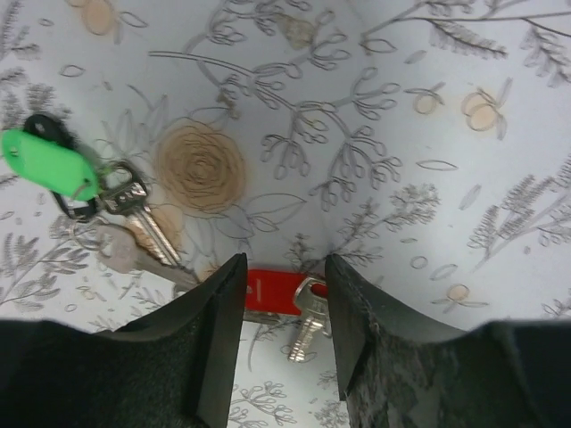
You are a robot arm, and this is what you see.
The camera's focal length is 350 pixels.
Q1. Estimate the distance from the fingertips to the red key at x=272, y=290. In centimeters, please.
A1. about 1.9 cm

